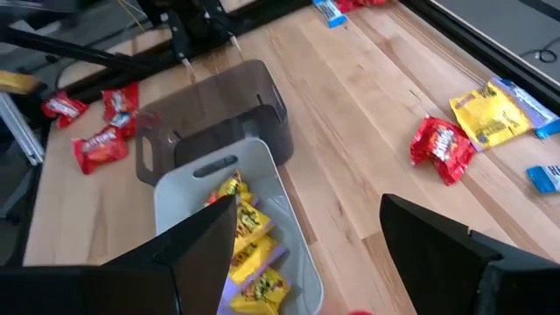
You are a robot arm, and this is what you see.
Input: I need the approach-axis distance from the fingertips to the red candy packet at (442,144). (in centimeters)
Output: Roughly 22.5 cm ahead of the tips.
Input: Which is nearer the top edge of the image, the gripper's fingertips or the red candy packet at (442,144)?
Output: The red candy packet at (442,144) is closer to the top edge than the gripper's fingertips.
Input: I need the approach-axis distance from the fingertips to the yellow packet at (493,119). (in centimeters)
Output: Roughly 23.8 cm ahead of the tips.
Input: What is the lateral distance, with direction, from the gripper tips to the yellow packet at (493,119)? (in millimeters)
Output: That's 240 mm to the right.
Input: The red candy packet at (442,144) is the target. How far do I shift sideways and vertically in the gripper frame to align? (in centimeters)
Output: The gripper should go 17.6 cm to the right and 4.8 cm down.
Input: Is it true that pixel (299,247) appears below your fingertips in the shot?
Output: Yes.
